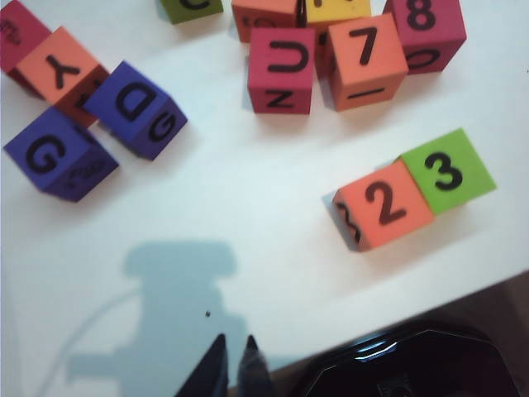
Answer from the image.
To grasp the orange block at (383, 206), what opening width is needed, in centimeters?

5.7 centimeters

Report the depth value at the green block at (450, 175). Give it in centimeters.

26.5 centimeters

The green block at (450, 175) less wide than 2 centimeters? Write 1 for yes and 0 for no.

0

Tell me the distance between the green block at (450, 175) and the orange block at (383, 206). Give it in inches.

2.1 inches

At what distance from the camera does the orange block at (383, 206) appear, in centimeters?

26.4 centimeters

